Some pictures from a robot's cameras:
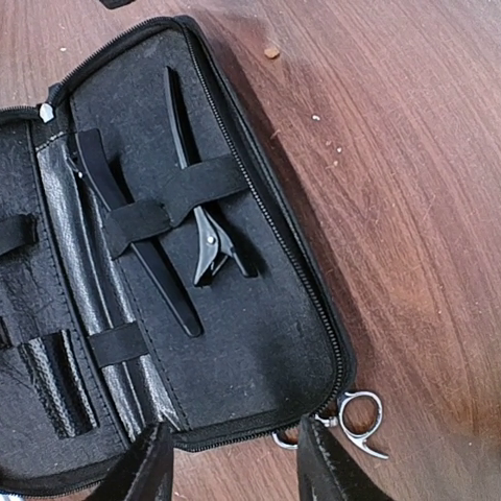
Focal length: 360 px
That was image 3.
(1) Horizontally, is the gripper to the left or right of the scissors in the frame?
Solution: Left
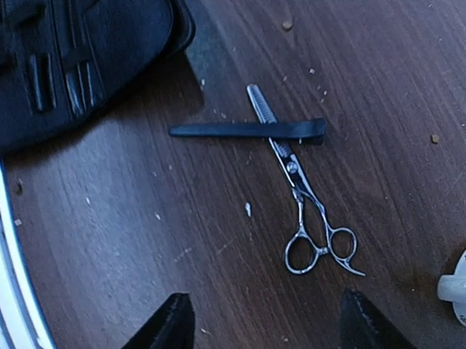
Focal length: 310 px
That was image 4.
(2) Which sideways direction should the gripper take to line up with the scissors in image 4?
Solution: Right
